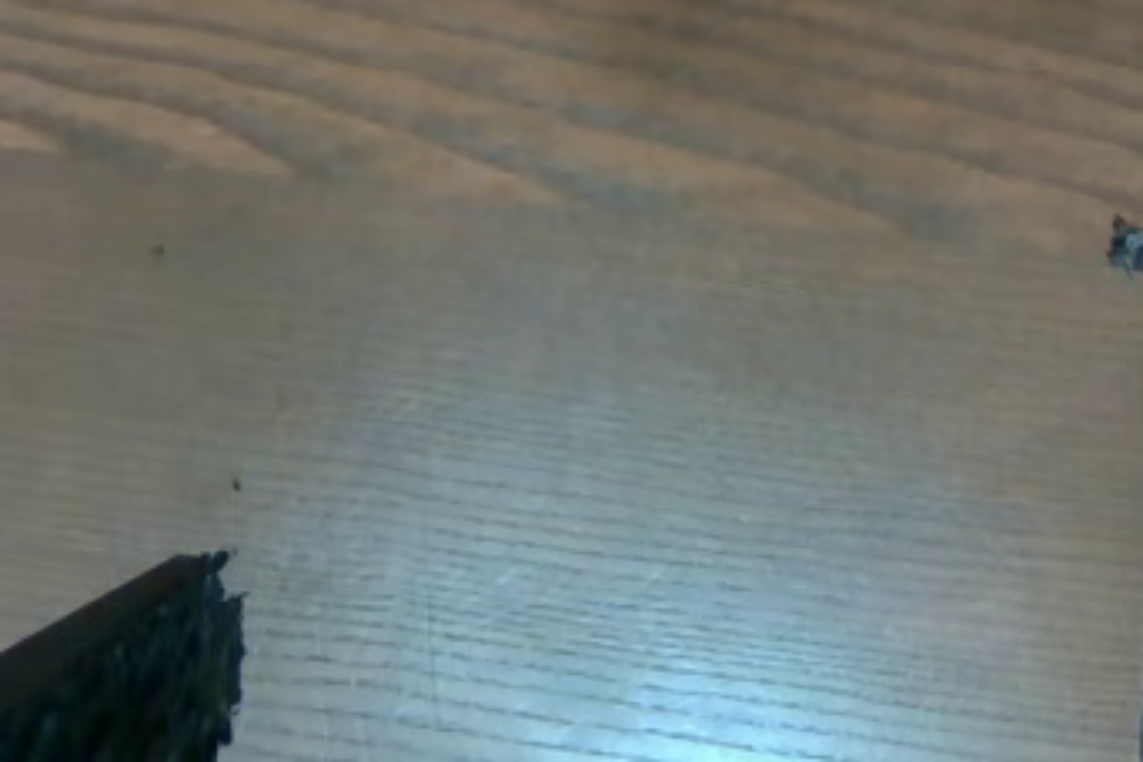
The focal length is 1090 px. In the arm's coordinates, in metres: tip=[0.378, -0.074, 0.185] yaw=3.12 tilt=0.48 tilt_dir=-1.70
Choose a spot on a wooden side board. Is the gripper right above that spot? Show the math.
Wooden side board: at (673, 496)
Spot straight below the gripper: (662, 387)
Offset right in the image ≈ 0.004 m
Offset up in the image ≈ -0.029 m
Image right, in the arm's axes = (cos(yaw), sin(yaw)) = (cos(3.12), sin(3.12)) = (-1.000, 0.022)
Image up, in the arm's axes = (-sin(yaw), cos(yaw)) = (-0.022, -1.000)
Move = offset right × image right + offset up × image up = 0.004 × (-1.000, 0.022) + (-0.029) × (-0.022, -1.000) = (-0.003, 0.029) m
New position = tip + move = (0.378, -0.074) + (-0.003, 0.029) = (0.375, -0.045) m
Distance to move = √((-0.003)² + 0.029²) = 0.029 m
Lined up (within 0.02 m)? 0.029 ≥ 0.02, so no
